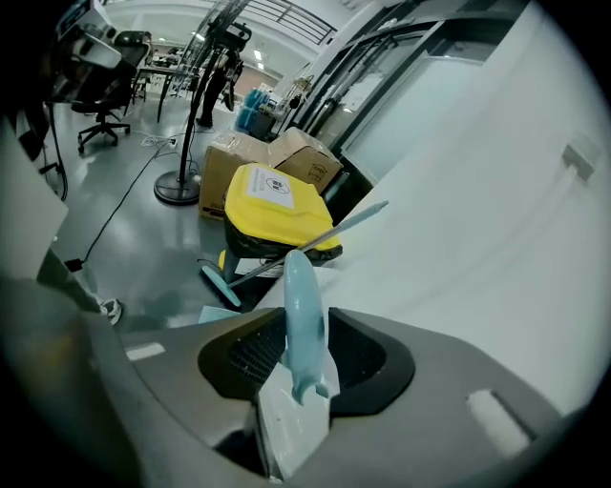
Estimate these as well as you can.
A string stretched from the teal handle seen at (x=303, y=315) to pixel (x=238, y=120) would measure three thousand six hundred seventy-four millimetres.
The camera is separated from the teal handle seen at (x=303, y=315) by ninety-six millimetres.
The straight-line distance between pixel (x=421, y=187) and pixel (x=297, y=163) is six hundred seven millimetres.
